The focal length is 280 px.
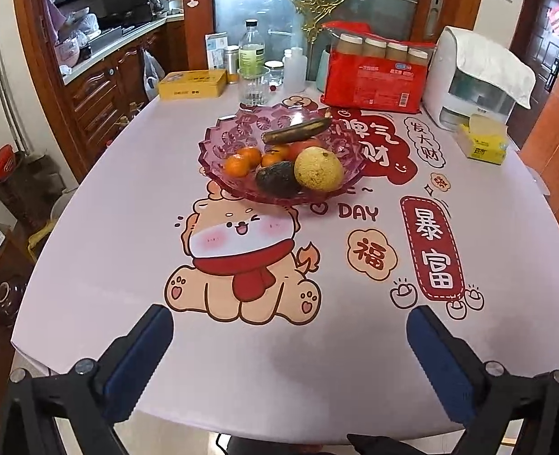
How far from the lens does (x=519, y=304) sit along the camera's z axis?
0.338 metres

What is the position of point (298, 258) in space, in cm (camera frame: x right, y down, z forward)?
(2.7, 4.3, 39.1)

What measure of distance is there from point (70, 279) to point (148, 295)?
0.154m

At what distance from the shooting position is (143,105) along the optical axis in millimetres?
1695

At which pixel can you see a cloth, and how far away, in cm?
(478, 73), 47.3 cm

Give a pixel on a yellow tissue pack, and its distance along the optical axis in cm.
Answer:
(483, 141), 54.7 cm

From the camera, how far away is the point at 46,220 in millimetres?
1102

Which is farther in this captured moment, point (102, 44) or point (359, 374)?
point (102, 44)

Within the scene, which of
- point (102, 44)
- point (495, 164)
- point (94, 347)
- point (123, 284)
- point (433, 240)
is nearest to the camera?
point (94, 347)

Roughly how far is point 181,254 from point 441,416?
0.423 metres

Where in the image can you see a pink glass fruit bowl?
[215, 137]

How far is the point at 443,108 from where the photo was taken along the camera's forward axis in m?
0.604

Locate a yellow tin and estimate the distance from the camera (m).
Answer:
(192, 84), 0.656 m

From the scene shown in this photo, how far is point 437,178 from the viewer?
20.42 inches

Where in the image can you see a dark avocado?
(278, 178)

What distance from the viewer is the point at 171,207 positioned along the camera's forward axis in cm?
44.1

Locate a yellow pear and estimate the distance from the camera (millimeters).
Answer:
(318,168), 348 millimeters

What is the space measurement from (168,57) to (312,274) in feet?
7.472

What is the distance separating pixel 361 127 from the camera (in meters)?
0.616

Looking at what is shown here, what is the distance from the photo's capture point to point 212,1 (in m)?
0.607

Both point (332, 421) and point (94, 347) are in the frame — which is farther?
point (94, 347)

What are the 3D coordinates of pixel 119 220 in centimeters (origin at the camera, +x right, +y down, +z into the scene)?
(-27.4, -1.2, 42.0)

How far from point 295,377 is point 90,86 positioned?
5.403 ft
